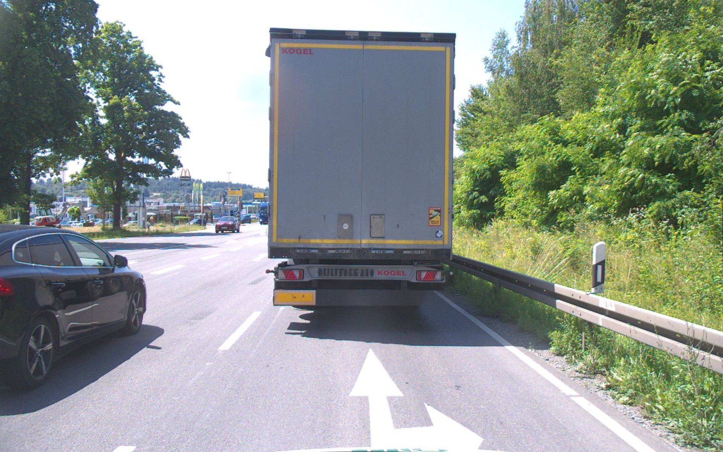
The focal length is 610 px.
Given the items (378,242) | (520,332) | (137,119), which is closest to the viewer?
(378,242)

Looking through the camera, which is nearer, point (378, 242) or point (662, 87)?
point (378, 242)

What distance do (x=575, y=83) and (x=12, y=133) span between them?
26.0m

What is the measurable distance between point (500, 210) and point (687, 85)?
14.6 meters

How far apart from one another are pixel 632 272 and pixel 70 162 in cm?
4608

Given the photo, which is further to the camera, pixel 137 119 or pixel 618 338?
pixel 137 119

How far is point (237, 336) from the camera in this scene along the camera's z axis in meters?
8.11

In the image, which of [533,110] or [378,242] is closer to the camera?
[378,242]

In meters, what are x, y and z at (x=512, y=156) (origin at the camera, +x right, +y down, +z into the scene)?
(7.05, -3.03, 29.62)

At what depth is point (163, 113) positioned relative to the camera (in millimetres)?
53603

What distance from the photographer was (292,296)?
8354 mm

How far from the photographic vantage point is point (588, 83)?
23006mm

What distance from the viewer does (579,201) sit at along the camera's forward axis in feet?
64.3

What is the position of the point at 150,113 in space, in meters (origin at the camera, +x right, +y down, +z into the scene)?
(-20.61, -9.89, 57.76)

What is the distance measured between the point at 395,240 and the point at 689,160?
28.1ft

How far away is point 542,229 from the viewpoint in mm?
21413

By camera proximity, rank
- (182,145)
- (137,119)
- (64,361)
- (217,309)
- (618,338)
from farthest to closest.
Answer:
(182,145), (137,119), (217,309), (64,361), (618,338)

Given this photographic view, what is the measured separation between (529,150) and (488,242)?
4.67 metres

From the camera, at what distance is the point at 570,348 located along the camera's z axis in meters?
7.31

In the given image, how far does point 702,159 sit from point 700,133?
217 cm

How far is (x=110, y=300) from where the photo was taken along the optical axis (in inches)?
280

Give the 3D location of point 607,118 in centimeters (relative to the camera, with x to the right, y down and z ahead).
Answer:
(647, -265, 1635)

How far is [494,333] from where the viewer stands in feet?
27.8
